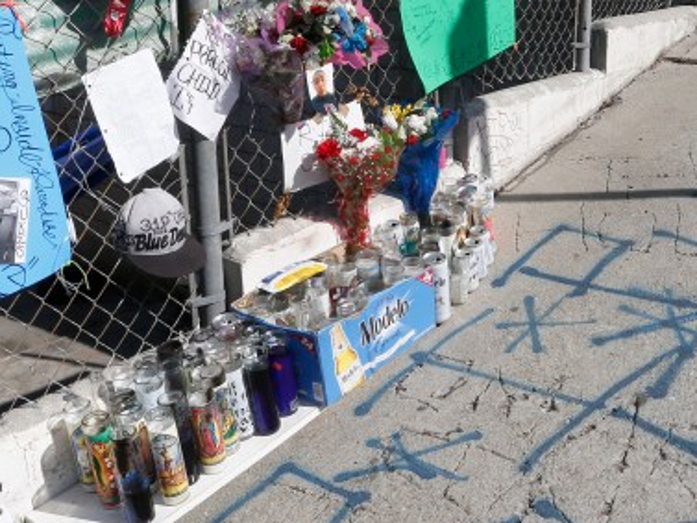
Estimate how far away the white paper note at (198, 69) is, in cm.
264.6
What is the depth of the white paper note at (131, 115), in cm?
245.1
